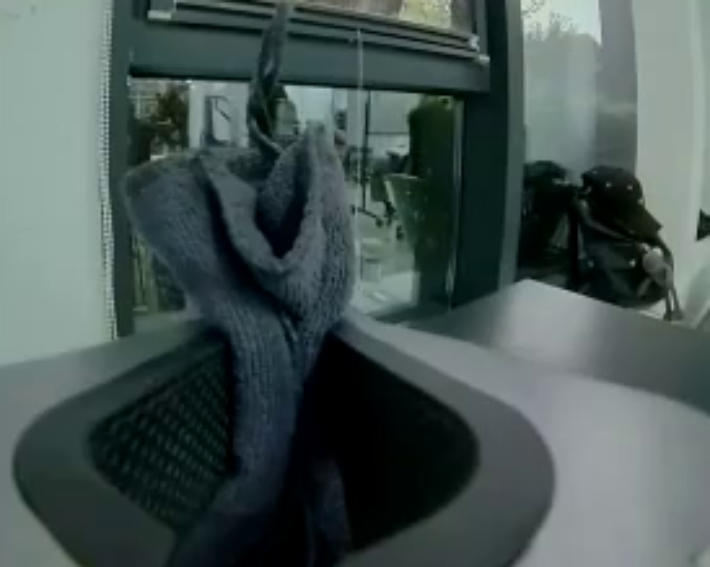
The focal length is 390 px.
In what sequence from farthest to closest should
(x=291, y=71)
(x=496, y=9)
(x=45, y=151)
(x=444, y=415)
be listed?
(x=496, y=9)
(x=291, y=71)
(x=45, y=151)
(x=444, y=415)

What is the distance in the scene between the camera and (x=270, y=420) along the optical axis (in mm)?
104

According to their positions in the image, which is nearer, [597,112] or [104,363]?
[104,363]

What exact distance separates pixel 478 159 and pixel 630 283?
25.12 inches

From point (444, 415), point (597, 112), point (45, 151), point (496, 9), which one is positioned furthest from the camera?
point (597, 112)

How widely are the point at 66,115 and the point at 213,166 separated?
0.200 m

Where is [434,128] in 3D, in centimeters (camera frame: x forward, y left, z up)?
(89.1, -19.9, 35.8)

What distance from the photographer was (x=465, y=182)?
0.917 metres

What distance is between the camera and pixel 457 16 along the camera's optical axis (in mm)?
716

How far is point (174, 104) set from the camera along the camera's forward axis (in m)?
0.525

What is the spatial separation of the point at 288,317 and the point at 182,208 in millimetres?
36

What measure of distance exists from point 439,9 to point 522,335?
27.23 inches

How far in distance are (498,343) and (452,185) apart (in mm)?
609

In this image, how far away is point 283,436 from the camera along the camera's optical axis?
108 mm

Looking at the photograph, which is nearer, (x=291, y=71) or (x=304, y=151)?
(x=304, y=151)

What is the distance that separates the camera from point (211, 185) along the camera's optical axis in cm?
8.8

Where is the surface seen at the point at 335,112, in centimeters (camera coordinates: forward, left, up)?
(69.5, 3.2, 31.9)

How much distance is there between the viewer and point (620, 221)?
110.8 cm

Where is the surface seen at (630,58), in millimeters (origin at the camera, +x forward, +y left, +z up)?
(1306, -1194, 807)

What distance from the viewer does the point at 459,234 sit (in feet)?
3.185

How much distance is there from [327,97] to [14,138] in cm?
57.6

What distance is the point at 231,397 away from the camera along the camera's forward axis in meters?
0.099
